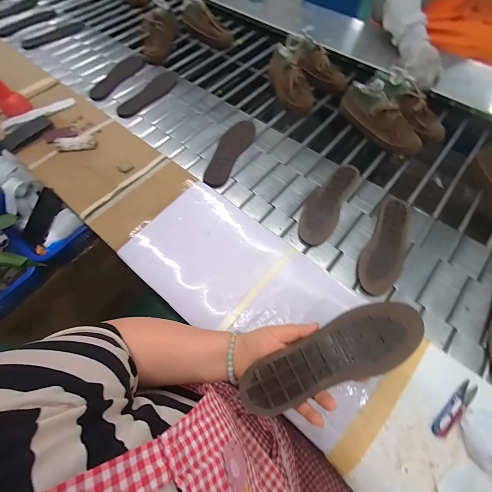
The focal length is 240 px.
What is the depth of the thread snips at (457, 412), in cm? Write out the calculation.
Opposite edges: (475, 384), (436, 436)
True size ≈ 10.0 cm
Size in the image = √((475 − 436)² + (436 − 384)²) = 65 px
Distance from the camera = focal length × true size / size in the image = 240 × 10.0 / 65 = 36.9 cm
